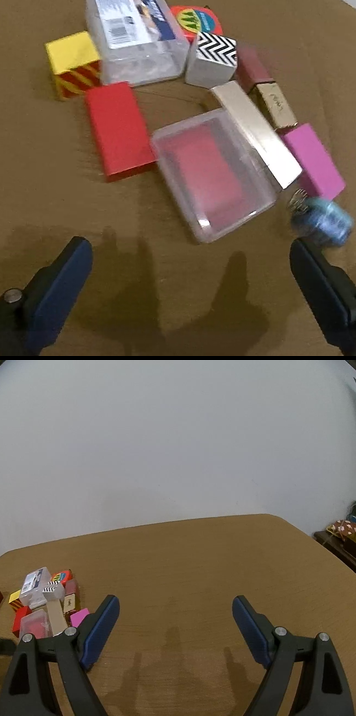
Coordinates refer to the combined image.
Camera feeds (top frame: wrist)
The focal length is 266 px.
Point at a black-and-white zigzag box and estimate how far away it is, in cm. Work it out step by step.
Position in the image: (213, 60)
Endpoints: (187, 56), (237, 67)
Apparent size = sqrt((237 - 187)^2 + (67 - 56)^2) = 51 px
True size: about 3.4 cm
Depth = focal length * true size / apparent size = 266 * 3.4 / 51 = 17.7 cm
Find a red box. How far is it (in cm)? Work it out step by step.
Position in the image: (119, 130)
Endpoints: (93, 137), (145, 121)
Apparent size = sqrt((145 - 93)^2 + (137 - 121)^2) = 54 px
True size: about 3.2 cm
Depth = focal length * true size / apparent size = 266 * 3.2 / 54 = 15.8 cm
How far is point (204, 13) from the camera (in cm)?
19.7
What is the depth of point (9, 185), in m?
0.125
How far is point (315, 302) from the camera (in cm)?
7.7
